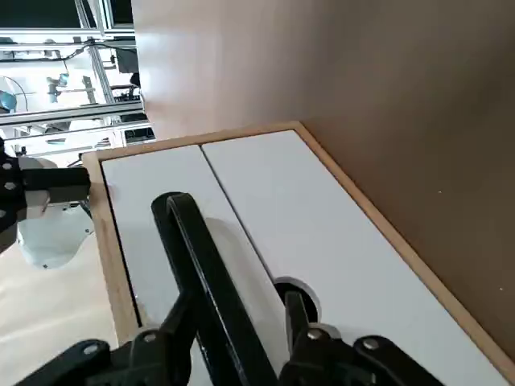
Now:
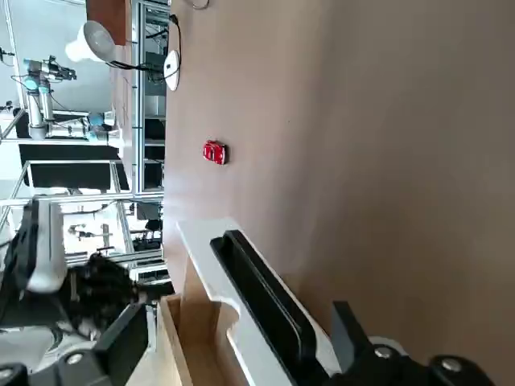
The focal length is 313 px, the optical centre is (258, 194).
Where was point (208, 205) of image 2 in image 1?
[187, 23]
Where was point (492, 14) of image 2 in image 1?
out of view
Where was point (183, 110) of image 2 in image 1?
out of view
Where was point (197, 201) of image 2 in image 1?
[173, 21]
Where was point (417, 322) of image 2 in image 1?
out of view
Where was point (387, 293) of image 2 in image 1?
out of view
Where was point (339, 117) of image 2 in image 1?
out of view
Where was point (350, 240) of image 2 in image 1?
out of view
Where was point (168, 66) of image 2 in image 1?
out of view
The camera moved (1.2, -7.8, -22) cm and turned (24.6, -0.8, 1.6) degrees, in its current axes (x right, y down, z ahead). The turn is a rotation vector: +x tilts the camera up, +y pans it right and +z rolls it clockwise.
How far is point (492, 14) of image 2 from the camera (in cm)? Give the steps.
In image 1: out of view, so can't triangulate
Depth by eye ≈ 24.0 cm
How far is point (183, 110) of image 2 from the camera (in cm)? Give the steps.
In image 1: out of view, so can't triangulate
Depth by eye ≈ 107.6 cm
